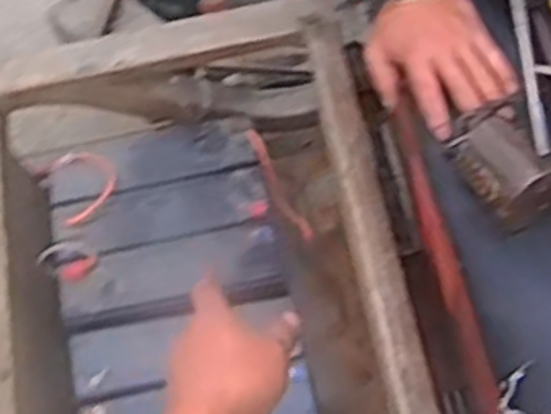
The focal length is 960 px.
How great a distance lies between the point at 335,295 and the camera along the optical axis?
1.233 m

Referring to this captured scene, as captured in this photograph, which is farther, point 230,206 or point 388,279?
point 230,206

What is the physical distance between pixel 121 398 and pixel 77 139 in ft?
1.959

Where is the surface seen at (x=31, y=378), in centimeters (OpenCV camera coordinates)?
(-26.1, 18.5, 106.5)

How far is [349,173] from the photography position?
1065mm

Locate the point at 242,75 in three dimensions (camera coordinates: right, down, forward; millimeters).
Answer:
(-44, -178, 1314)

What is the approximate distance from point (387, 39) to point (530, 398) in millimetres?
360

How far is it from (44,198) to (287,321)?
1.919 ft

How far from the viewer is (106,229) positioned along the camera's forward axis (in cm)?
113.9

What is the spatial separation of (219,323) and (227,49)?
605 mm

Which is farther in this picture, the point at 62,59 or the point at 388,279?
the point at 62,59

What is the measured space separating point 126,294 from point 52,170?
0.193 metres

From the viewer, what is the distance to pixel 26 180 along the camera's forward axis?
1151 millimetres

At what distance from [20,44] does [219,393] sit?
1.147 meters

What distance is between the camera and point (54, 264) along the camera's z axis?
1.134 metres

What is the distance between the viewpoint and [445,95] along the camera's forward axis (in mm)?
878

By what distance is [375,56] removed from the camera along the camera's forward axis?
3.036 feet

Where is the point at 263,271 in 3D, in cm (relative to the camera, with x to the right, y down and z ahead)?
(-1.3, 7.3, 110.2)

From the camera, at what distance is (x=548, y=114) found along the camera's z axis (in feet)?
2.597

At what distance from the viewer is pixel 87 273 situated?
1.098 meters
